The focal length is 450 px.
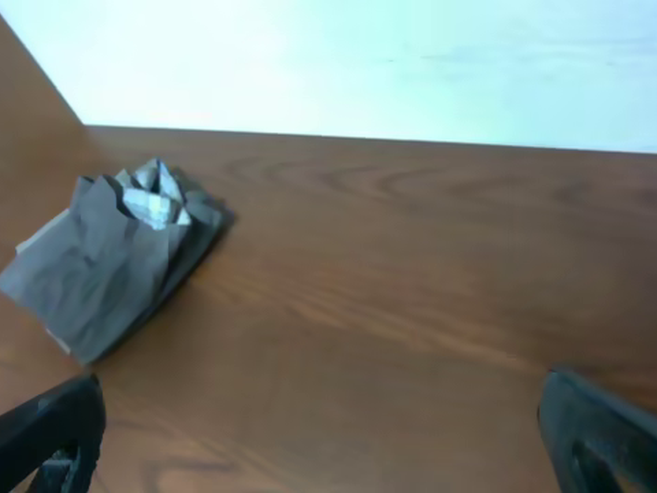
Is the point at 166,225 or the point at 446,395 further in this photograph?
the point at 166,225

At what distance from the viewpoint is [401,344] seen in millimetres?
498

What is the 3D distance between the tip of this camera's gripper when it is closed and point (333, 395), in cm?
40.4

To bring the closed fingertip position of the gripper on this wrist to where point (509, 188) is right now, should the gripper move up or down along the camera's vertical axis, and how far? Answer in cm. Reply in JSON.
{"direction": "up", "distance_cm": 11.3}

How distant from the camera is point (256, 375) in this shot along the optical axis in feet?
1.692

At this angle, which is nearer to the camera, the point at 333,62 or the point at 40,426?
the point at 40,426

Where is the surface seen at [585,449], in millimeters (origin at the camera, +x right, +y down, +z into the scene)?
(47, 37, 82)

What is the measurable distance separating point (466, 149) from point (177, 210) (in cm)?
43.4

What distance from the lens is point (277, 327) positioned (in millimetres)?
552

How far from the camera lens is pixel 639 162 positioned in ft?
1.896

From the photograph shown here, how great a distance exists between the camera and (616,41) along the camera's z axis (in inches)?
19.53

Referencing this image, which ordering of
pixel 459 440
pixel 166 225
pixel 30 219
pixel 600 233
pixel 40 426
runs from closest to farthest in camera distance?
pixel 40 426
pixel 459 440
pixel 600 233
pixel 166 225
pixel 30 219

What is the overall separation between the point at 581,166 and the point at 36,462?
2.190ft

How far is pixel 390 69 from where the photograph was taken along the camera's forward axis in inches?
24.74

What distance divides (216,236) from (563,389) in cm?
64.0

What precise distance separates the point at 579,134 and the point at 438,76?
0.204 metres

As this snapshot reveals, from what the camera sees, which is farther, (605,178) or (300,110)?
(300,110)

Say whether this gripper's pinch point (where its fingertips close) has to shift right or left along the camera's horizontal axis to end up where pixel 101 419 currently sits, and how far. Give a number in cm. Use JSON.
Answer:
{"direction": "left", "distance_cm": 4.8}

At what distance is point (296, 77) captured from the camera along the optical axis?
2.309 feet

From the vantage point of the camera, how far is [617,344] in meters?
0.442

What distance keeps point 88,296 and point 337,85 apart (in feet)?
1.549

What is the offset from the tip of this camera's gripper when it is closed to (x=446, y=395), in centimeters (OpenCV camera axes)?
(12.2, 11.5, 35.6)

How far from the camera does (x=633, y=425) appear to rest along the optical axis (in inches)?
2.77

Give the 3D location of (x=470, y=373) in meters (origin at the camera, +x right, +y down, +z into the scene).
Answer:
(0.145, 0.130, 0.458)

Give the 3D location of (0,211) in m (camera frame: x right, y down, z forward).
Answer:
(-0.682, -0.073, 0.899)

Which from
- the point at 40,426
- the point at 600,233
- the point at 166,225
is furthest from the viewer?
the point at 166,225

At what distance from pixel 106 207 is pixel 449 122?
0.538 metres
